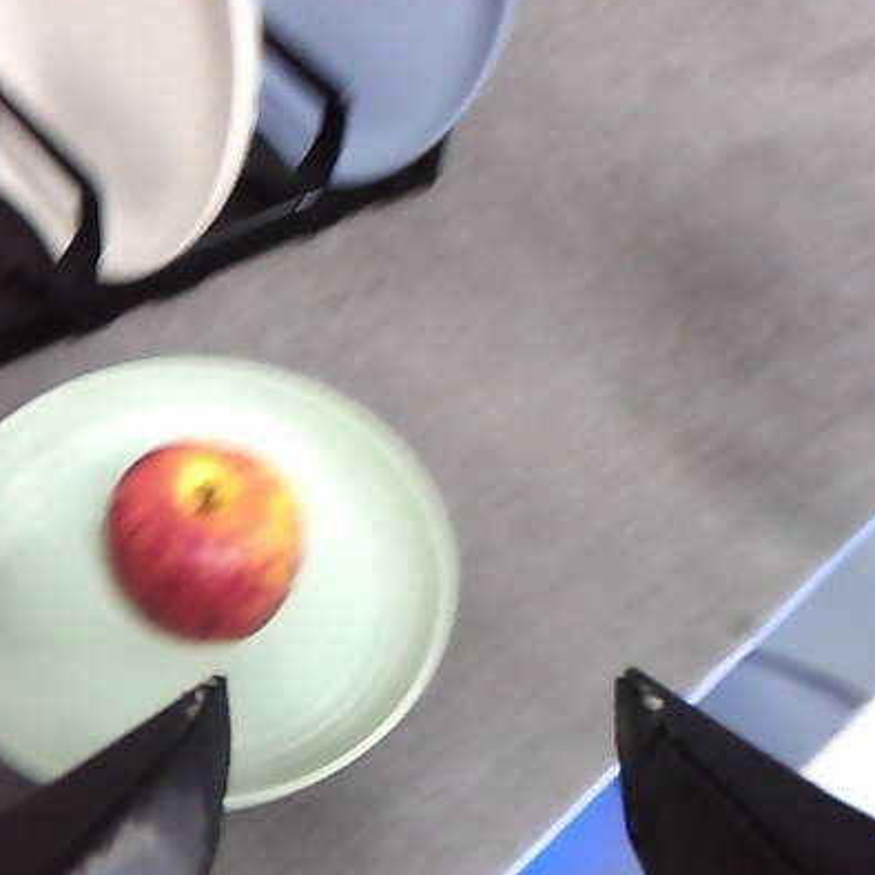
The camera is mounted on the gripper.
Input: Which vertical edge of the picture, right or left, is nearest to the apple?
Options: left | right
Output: left
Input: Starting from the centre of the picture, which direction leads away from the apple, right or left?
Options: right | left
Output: right
